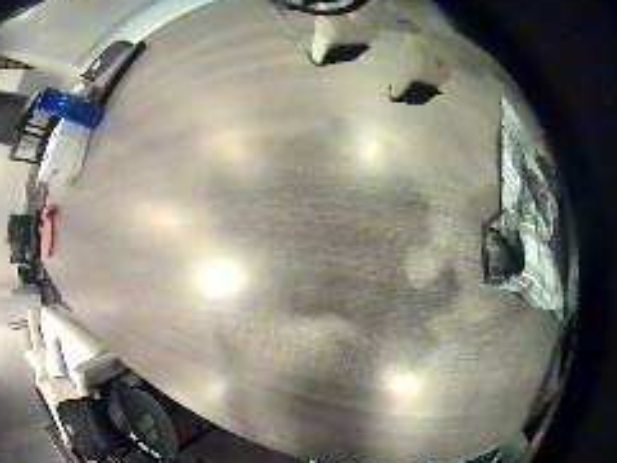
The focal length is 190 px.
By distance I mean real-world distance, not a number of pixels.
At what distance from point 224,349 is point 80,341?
161.1 cm

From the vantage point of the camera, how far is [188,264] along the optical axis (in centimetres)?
19.6

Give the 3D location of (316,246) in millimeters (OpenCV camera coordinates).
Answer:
(7, 14, 188)

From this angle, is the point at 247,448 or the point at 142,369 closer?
the point at 142,369

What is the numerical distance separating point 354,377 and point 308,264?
0.400ft

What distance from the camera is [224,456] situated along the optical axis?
704 millimetres

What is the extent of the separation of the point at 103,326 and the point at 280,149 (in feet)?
1.417

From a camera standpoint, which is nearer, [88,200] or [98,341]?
[88,200]

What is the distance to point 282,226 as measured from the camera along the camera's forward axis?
0.195 meters

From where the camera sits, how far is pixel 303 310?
0.580 feet

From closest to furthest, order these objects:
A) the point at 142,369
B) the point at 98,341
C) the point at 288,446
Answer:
the point at 288,446 < the point at 142,369 < the point at 98,341

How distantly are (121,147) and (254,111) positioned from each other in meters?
0.295

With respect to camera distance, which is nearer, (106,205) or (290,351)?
(290,351)

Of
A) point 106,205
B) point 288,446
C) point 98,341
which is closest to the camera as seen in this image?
point 288,446

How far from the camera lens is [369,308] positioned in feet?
0.569

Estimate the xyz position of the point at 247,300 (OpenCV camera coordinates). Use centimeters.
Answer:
(-6.1, 7.1, 18.2)

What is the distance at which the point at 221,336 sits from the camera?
0.175m

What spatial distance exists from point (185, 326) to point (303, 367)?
0.497 feet

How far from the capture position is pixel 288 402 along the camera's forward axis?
0.510ft

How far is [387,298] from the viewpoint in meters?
0.174

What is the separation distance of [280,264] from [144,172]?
0.267 metres

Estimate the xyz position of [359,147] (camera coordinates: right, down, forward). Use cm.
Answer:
(5.6, -8.8, 20.5)

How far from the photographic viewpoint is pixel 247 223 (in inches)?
7.82
